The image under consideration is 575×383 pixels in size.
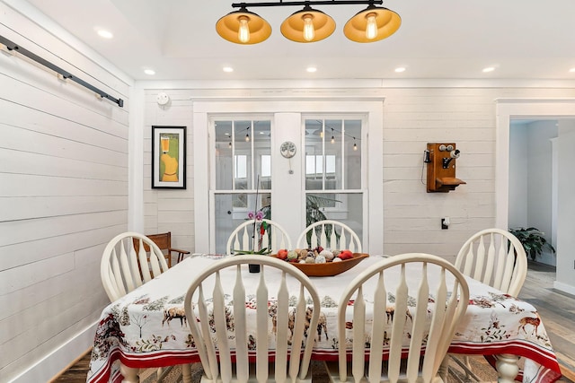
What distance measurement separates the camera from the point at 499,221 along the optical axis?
2877mm

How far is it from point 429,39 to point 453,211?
66.5 inches

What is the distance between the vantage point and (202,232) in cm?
291

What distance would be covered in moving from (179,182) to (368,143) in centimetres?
204

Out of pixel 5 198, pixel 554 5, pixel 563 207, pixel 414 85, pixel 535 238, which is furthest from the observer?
pixel 535 238

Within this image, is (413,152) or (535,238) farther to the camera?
(535,238)

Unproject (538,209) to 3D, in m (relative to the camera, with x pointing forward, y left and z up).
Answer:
(5.06, -4.59, -0.33)

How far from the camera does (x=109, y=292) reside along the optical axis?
137cm

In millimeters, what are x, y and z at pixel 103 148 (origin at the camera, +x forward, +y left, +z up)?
(2445, 1622, 381)

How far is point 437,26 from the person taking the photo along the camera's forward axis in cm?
227

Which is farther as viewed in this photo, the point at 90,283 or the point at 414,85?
the point at 414,85

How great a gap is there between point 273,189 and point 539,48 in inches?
105

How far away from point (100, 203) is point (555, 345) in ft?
13.1

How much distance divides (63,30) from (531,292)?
540 cm

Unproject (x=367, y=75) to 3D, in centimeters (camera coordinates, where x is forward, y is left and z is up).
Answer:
(280, -81, 117)

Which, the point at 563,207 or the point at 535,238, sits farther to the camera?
the point at 535,238

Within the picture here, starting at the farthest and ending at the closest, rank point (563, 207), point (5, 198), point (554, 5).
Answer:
point (563, 207) > point (554, 5) > point (5, 198)

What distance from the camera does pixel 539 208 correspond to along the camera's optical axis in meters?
5.04

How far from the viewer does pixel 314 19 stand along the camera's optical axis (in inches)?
56.0

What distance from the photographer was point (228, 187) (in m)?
3.03

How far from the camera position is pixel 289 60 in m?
2.47

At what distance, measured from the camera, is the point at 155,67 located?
259 cm

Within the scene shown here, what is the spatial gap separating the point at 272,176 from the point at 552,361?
7.70 ft
